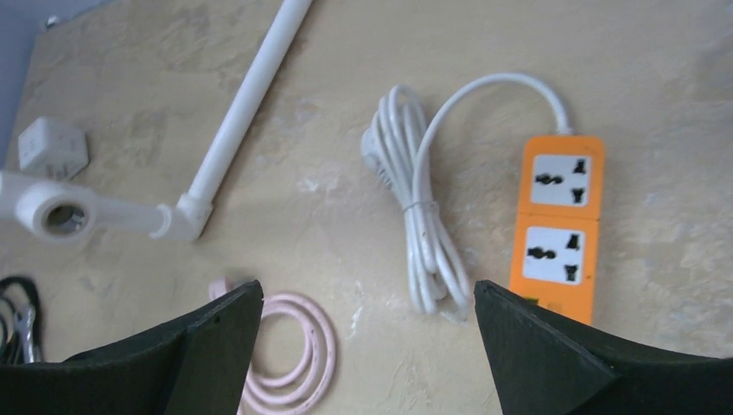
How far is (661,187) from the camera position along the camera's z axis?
247mm

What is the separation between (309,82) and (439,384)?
30.8cm

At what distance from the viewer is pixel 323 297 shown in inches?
13.10

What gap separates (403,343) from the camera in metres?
0.30

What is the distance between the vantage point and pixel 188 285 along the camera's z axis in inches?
15.75

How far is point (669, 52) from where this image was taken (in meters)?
0.26

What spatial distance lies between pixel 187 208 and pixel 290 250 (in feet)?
0.39

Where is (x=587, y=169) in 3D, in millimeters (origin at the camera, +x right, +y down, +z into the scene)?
(139, -28, 242)

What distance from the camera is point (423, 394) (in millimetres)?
282

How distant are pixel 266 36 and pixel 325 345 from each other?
0.31 metres

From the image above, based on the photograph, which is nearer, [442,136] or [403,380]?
[403,380]

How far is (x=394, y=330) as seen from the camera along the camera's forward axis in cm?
30.1

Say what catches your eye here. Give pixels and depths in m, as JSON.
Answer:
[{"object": "orange power strip", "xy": [557, 226], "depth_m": 0.242}]

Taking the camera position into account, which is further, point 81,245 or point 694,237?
point 81,245

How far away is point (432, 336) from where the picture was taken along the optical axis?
0.29 meters

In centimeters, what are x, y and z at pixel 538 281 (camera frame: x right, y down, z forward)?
(10.6, 4.4, 24.0)

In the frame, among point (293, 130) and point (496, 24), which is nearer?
point (496, 24)

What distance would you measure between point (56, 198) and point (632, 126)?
1.324 feet
